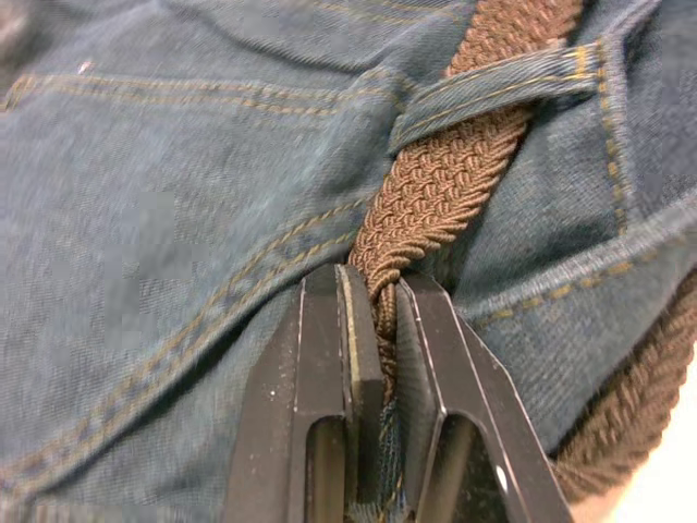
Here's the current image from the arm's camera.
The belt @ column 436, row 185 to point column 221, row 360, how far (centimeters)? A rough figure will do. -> I'd say 7cm.
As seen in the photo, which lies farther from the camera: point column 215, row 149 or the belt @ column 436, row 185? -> Point column 215, row 149 sits farther back.
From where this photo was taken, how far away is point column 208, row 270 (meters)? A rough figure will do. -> That's 0.11m.
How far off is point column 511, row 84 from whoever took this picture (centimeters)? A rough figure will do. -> Somewhere near 11cm.
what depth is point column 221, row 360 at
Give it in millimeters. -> I'd estimate 101mm.
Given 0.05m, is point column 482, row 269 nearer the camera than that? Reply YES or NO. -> NO.
